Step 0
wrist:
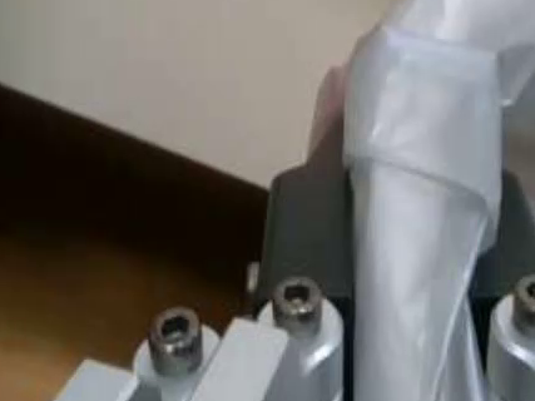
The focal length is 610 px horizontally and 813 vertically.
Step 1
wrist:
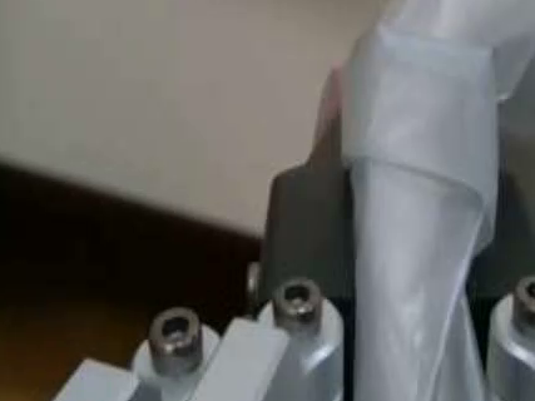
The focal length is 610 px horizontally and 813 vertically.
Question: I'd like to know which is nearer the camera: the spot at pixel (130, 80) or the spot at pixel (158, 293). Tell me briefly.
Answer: The closer one is the spot at pixel (130, 80).

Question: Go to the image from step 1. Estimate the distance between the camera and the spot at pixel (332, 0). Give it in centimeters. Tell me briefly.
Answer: 27.1 centimeters from the camera.

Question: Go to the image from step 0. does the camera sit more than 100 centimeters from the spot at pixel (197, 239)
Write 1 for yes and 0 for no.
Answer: 0

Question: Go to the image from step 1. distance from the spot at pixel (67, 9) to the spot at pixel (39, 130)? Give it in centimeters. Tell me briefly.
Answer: They're about 4.7 centimeters apart.

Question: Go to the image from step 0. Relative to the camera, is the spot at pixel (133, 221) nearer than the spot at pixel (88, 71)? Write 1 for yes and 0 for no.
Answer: 0

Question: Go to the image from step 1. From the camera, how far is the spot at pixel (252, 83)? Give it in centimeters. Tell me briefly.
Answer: The depth is 28.5 centimeters.

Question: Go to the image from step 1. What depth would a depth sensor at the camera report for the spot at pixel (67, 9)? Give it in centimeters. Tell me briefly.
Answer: Somewhere near 27.2 centimeters.

